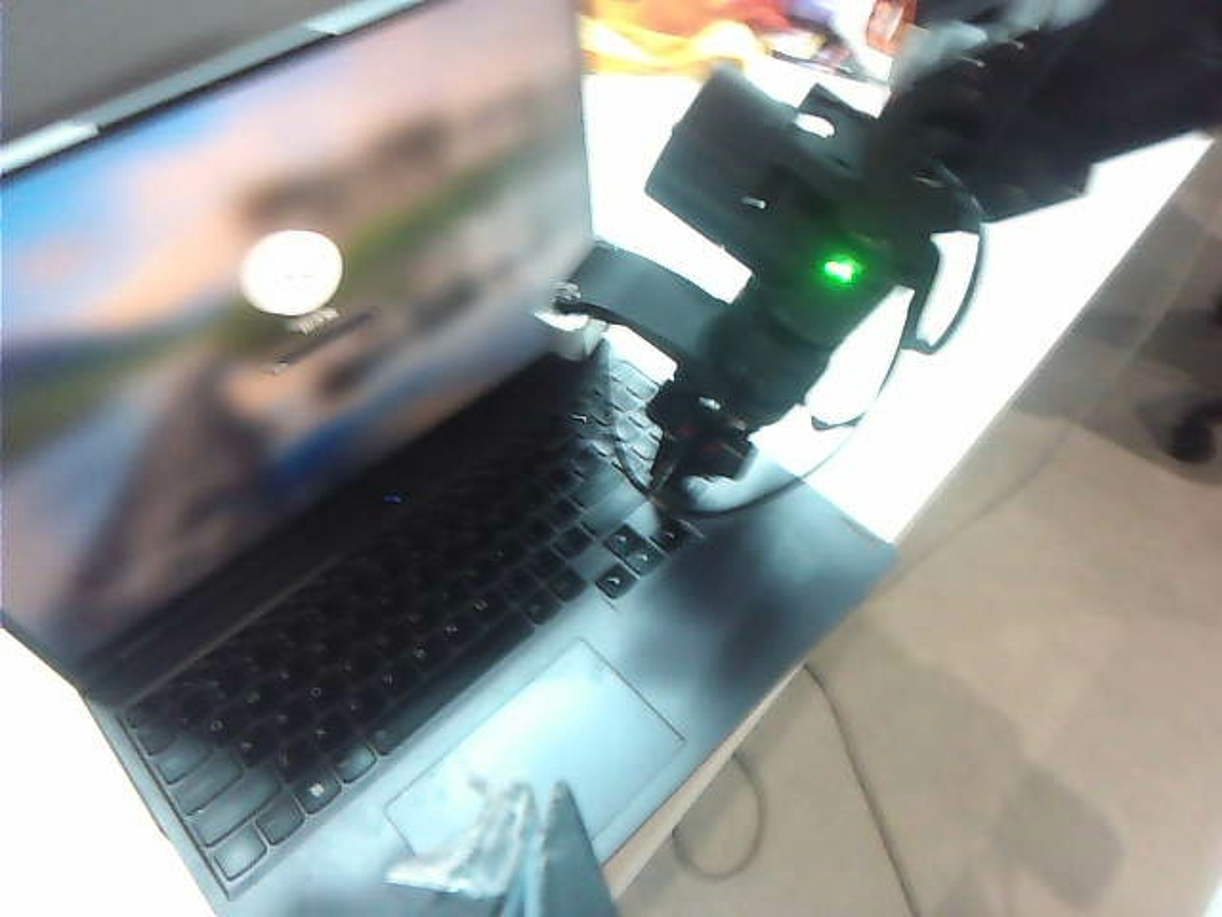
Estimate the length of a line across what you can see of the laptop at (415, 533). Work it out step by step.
Actual size: about 34.9 cm
Opposite edges: (157, 92), (605, 857)
Size in pixels = sqrt((605 - 157)^2 + (857 - 92)^2) = 887 px
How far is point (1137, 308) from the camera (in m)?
1.695
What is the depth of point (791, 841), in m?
1.098
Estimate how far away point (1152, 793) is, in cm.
113.2
